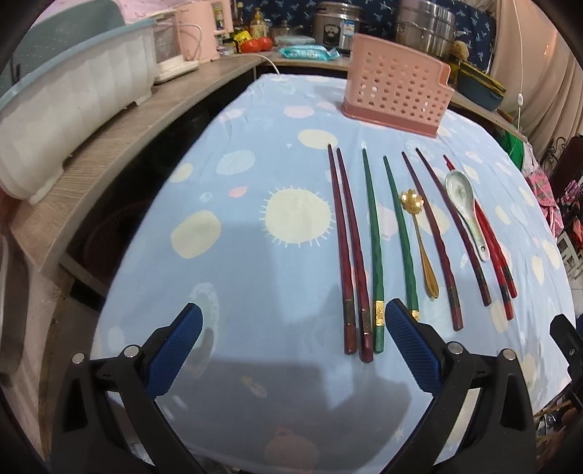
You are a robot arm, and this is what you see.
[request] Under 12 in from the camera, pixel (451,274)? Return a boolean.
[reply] True
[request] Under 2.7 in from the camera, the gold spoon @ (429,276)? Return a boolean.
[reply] False
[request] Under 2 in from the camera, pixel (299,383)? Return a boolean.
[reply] False
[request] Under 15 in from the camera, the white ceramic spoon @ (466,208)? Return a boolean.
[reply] True
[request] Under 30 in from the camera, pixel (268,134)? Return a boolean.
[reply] True
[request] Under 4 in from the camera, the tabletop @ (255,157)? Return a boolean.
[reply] False
